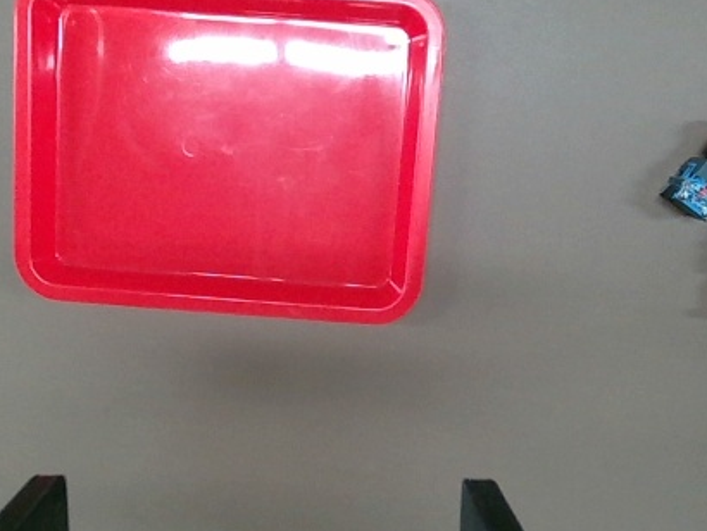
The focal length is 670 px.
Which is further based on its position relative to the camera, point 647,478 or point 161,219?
point 647,478

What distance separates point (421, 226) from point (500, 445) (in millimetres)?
215

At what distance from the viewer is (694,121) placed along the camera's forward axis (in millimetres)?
557

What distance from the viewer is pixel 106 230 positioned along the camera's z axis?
21.67 inches

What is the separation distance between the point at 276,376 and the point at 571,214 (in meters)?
0.285

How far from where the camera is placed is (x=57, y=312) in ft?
1.849

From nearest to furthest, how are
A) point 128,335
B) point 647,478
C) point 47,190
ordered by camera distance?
1. point 47,190
2. point 128,335
3. point 647,478

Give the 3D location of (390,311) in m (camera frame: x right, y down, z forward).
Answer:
(0.029, 0.036, 0.545)

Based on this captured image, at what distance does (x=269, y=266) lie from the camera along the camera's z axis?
0.563m

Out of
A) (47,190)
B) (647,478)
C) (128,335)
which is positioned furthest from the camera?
(647,478)

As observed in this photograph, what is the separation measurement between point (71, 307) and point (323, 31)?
1.035 ft

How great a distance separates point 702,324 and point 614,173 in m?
0.154

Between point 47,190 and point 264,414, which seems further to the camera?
point 264,414

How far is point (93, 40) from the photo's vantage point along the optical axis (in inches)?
20.51

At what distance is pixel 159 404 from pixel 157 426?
21 mm

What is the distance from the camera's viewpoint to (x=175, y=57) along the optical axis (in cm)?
52.7

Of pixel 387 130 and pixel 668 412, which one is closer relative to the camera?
pixel 387 130

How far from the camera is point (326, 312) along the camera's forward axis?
54.4 cm

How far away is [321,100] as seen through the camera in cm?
53.9

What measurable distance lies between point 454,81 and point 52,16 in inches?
12.85

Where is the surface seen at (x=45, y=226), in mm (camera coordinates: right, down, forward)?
(-255, -32, 535)

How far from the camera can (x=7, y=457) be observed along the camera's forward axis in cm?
58.7

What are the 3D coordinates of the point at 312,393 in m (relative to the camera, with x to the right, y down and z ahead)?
(-0.036, 0.111, 0.586)
